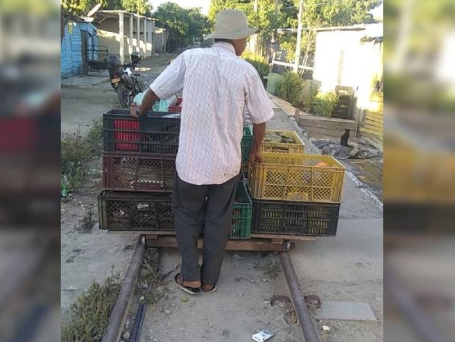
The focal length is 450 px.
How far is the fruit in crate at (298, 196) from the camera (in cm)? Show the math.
Edge pixels: (285, 196), (308, 196)
Real size ≈ 21.5 cm
Apparent size = 308 - 285 = 23 px
Distance = focal length × real size / apparent size = 450 × 21.5 / 23 = 420.7 cm
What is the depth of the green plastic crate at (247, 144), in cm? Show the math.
Edge pixels: (249, 125), (243, 163)
Real size ≈ 37.9 cm
Apparent size = √((249 - 243)² + (163 - 125)²) = 38 px
Distance = focal length × real size / apparent size = 450 × 37.9 / 38 = 448.8 cm
